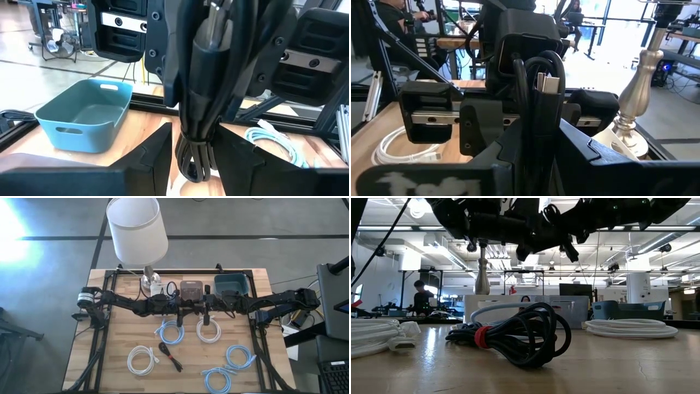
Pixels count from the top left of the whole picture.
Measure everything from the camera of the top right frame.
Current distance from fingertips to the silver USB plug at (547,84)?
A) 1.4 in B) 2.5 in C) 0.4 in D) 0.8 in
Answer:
A)
